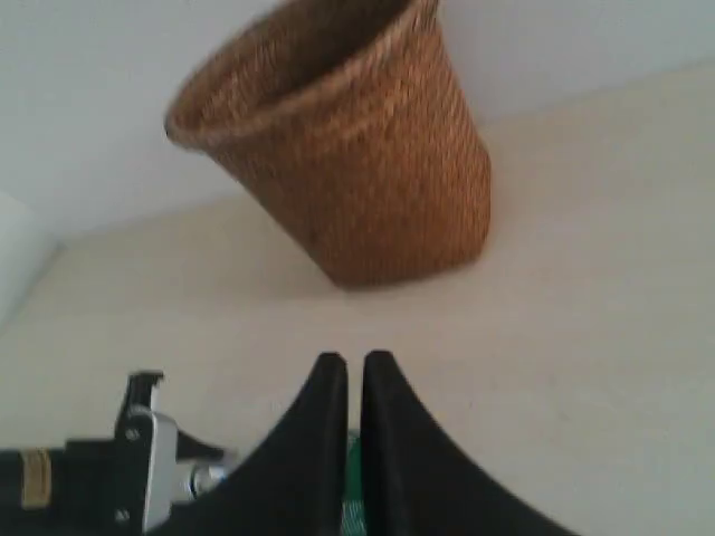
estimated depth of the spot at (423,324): 50.6 cm
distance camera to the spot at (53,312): 95.8 cm
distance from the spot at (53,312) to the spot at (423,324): 73.9 cm
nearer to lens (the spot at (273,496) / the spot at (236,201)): the spot at (273,496)
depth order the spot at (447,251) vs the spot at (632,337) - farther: the spot at (447,251)
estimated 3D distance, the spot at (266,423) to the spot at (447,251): 23.5 cm
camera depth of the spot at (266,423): 52.1 cm
